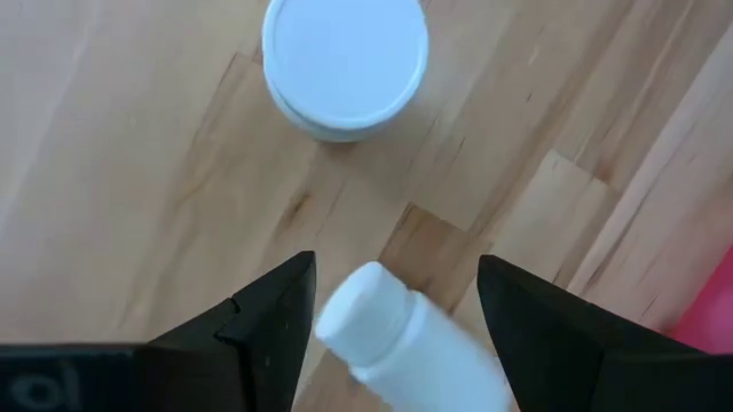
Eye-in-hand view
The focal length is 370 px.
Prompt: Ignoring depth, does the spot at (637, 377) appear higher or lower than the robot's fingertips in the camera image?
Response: Lower.

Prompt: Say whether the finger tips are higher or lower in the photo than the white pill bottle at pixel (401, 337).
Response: Higher.

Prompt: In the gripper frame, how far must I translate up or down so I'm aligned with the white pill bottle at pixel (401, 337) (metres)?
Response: Down: 0.030 meters.

